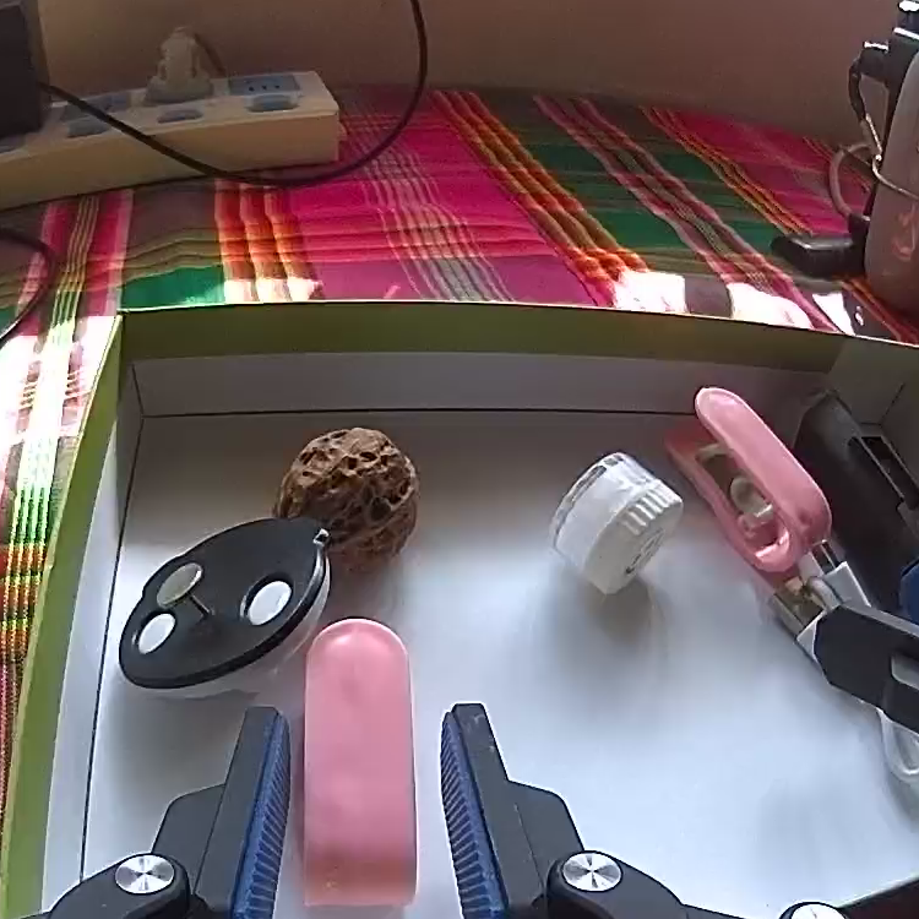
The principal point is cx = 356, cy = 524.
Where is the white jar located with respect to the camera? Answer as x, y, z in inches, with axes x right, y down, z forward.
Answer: (2.1, -0.1, 5.9)
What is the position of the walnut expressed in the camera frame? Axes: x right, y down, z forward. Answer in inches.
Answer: (-0.1, -0.4, 5.9)
